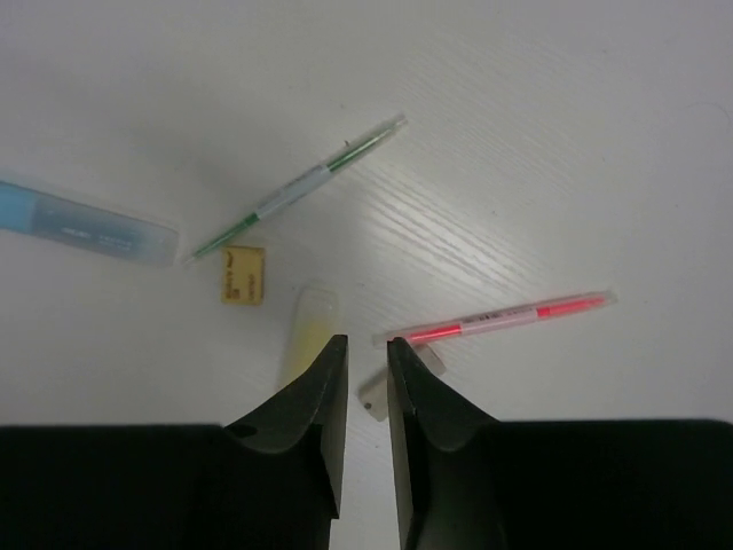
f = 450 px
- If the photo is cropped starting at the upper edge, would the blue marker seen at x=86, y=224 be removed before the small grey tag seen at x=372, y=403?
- yes
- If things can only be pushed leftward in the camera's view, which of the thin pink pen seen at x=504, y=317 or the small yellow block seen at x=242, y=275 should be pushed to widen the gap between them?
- the small yellow block
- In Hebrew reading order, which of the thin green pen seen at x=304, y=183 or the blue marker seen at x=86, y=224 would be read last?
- the blue marker
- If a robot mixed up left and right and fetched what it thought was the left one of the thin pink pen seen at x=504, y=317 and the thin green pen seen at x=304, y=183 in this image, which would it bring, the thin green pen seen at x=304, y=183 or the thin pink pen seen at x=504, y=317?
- the thin pink pen
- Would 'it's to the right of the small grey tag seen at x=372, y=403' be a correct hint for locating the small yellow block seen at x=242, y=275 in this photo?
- no
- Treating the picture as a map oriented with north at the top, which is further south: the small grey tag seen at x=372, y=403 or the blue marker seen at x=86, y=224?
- the small grey tag
